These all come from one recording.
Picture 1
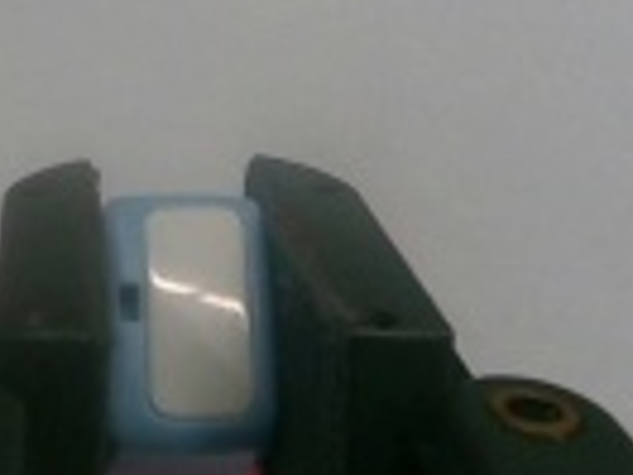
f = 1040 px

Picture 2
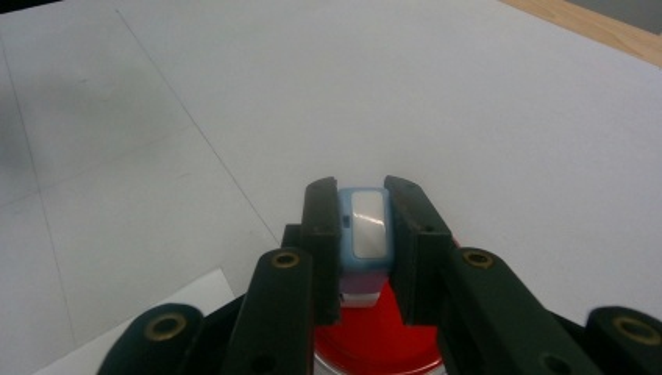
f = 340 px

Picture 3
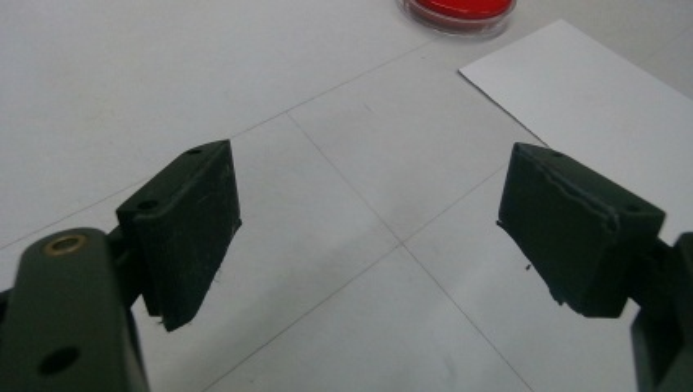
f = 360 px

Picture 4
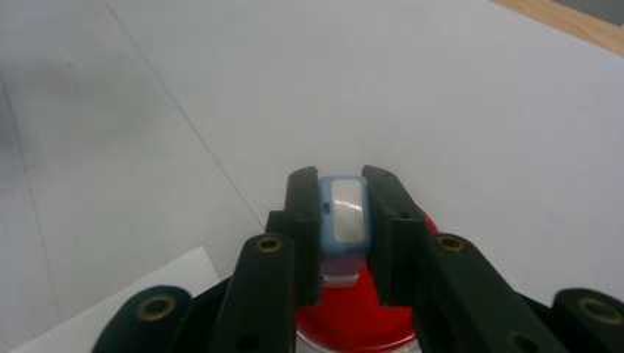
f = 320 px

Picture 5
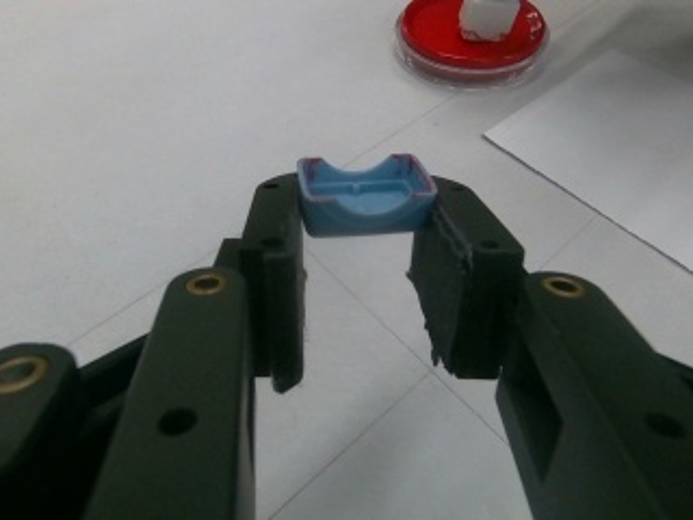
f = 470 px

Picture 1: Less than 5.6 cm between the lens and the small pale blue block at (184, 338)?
Nope
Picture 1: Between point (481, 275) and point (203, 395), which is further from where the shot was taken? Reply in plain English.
Of point (203, 395) and point (481, 275), the one with the larger depth is point (481, 275).
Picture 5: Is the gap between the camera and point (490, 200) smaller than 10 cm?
Nope
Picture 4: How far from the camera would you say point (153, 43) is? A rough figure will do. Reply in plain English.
Relative to the camera, point (153, 43) sits at a depth of 26 cm.
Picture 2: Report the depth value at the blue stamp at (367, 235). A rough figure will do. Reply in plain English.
The blue stamp at (367, 235) appears at a camera distance of 9 cm.
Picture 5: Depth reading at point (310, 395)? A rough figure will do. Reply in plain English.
From the lens, point (310, 395) is about 15 cm away.
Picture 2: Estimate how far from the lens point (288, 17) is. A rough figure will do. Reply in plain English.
The distance from the camera to point (288, 17) comes out to 30 cm.
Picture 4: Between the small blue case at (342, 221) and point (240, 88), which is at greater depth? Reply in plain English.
Of the small blue case at (342, 221) and point (240, 88), the one with the larger depth is point (240, 88).
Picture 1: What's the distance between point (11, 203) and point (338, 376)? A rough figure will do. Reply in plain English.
Between point (11, 203) and point (338, 376), the distance is 4 cm.
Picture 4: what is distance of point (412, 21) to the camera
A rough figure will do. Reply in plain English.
The z-distance from the camera to point (412, 21) is 28 cm.
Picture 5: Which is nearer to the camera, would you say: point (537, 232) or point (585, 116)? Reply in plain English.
Comparing how far point (537, 232) and point (585, 116) are from the camera, the nearer is point (537, 232).
